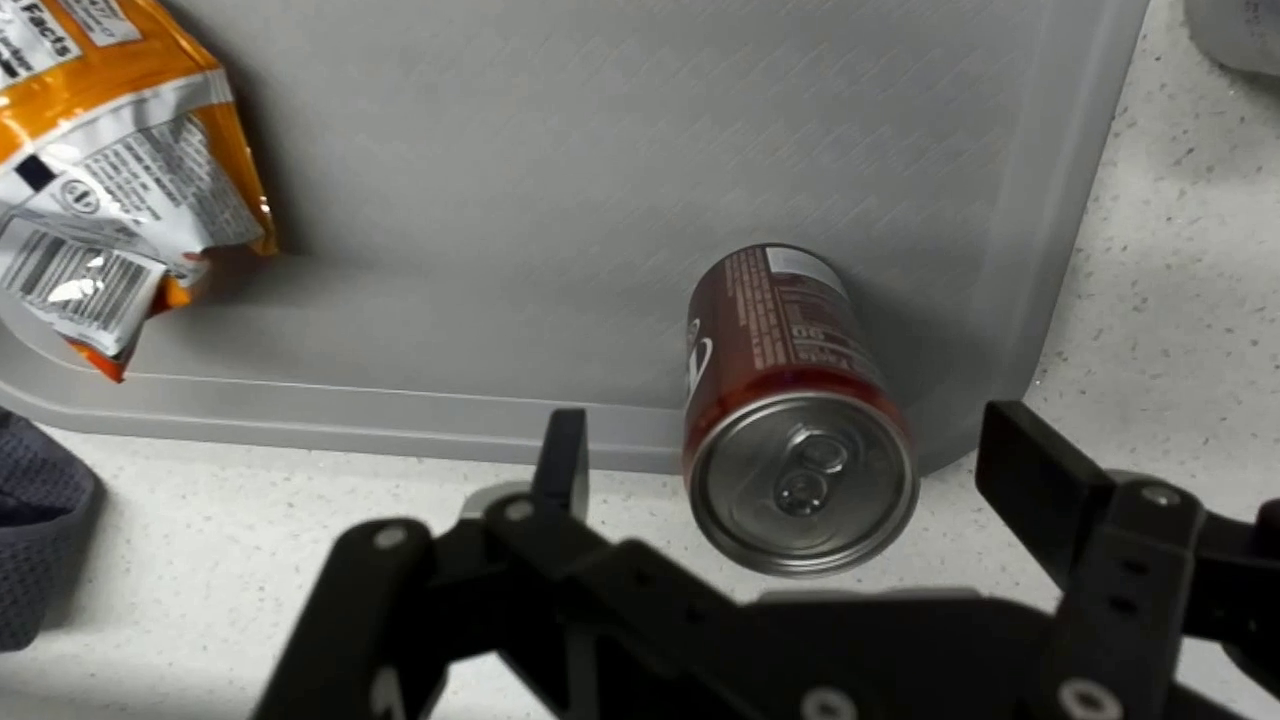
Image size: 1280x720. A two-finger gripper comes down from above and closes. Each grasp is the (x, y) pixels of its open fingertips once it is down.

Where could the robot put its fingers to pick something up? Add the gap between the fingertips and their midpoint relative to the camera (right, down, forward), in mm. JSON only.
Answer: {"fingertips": [[651, 445], [934, 394]], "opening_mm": 77, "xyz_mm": [38, 19, 198]}

